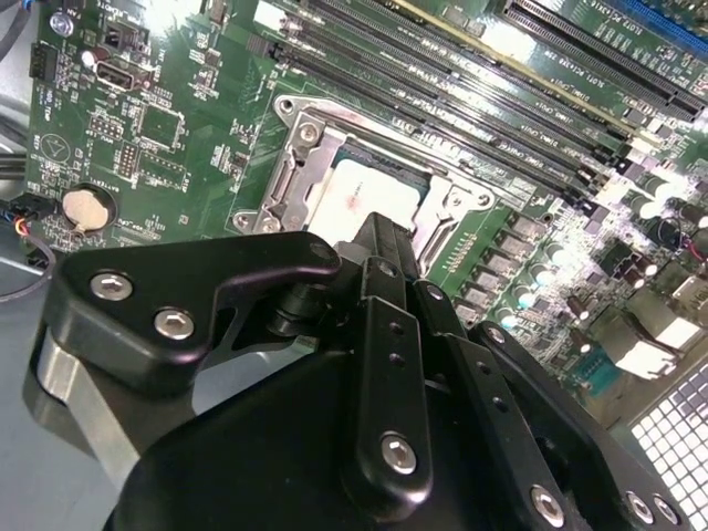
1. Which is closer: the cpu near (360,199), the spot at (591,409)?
The cpu near (360,199) is in front.
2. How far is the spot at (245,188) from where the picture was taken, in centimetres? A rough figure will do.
It's roughly 20 cm from the lens.
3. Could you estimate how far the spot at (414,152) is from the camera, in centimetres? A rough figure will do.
It's 19 cm away.
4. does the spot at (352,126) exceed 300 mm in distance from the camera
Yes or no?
no
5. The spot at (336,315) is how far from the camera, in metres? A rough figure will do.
The depth is 0.11 m.
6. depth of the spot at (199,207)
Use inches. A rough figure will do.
Somewhere near 8 in.
